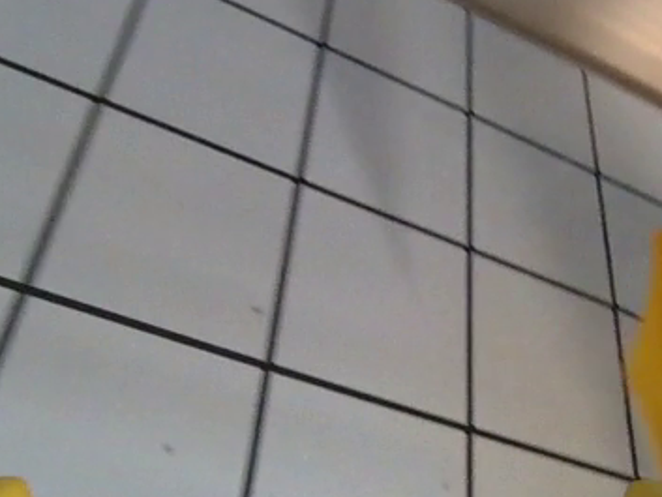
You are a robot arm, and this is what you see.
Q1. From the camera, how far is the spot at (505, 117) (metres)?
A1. 0.466 metres

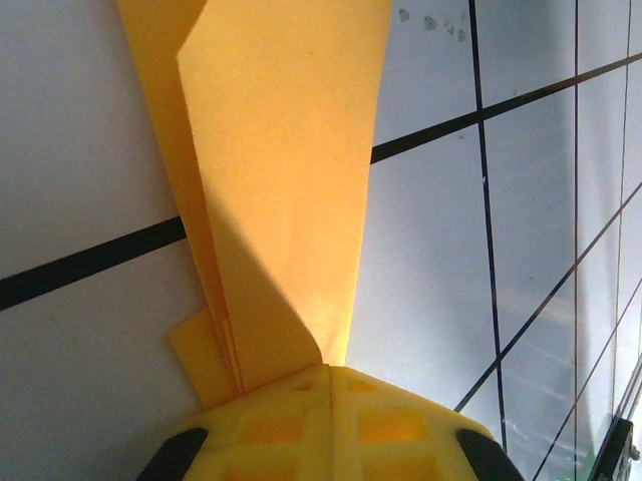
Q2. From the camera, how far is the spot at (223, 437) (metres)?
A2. 0.062 metres

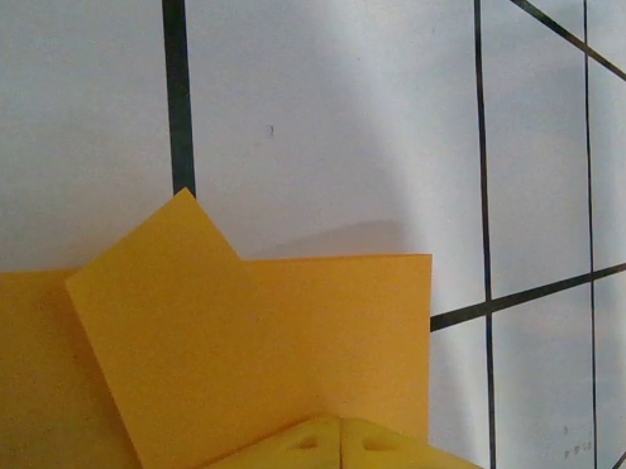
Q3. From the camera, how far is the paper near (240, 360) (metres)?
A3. 0.075 metres

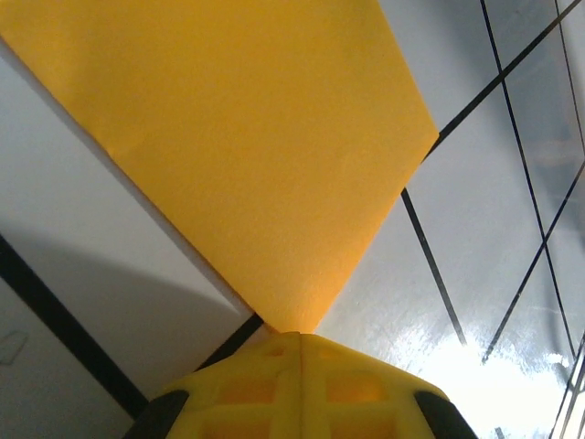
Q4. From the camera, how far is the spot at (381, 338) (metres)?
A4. 0.117 metres

